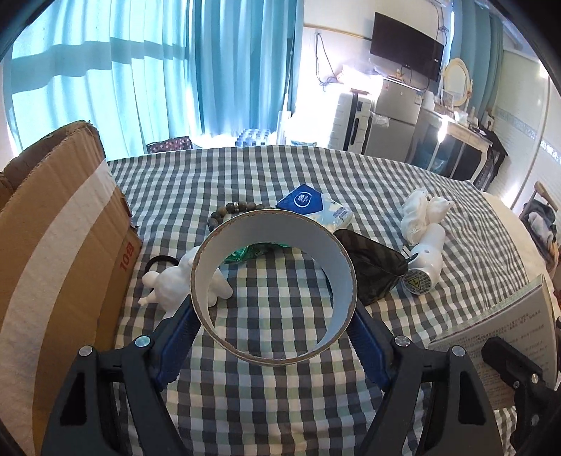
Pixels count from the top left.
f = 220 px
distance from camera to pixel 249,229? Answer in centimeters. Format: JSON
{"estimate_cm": 12.8}
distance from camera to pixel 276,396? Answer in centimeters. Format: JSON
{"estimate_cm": 12.5}
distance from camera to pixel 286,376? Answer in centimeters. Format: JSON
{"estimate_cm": 13.8}
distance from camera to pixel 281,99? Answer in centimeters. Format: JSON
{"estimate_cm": 160.7}
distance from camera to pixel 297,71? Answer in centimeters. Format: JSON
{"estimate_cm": 142.3}
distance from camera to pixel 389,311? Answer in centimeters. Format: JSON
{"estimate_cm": 17.8}
